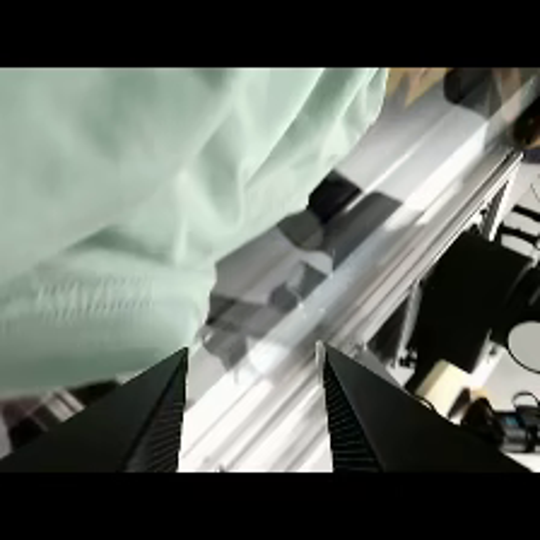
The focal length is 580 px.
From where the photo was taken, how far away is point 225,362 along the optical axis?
358 millimetres

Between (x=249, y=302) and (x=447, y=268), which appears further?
(x=447, y=268)

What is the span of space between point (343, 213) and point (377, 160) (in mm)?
48

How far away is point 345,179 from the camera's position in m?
0.40

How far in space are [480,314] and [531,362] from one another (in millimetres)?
62

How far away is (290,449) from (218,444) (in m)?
0.13

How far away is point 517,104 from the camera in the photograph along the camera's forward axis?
1.932ft

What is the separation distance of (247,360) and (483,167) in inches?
14.97

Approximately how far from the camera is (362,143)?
1.283 feet

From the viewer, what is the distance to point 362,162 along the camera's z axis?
0.41 metres

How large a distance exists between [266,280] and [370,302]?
16.5 cm

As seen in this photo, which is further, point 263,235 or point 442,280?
point 442,280

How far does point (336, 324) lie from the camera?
18.76 inches

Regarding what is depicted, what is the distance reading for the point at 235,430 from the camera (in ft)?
1.36

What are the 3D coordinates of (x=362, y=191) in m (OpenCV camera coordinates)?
(0.082, -0.065, 0.427)

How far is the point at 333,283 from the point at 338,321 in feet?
0.20

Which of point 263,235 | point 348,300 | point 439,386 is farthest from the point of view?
point 439,386

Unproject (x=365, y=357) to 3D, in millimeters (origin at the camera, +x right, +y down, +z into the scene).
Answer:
(92, 64, 471)

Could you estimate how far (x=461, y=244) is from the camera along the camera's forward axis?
561 mm

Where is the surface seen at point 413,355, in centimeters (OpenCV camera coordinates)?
(18.4, 8.7, 65.9)

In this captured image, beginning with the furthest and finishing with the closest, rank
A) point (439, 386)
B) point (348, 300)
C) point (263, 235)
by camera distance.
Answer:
point (439, 386) > point (348, 300) > point (263, 235)

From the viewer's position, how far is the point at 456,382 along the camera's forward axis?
977mm
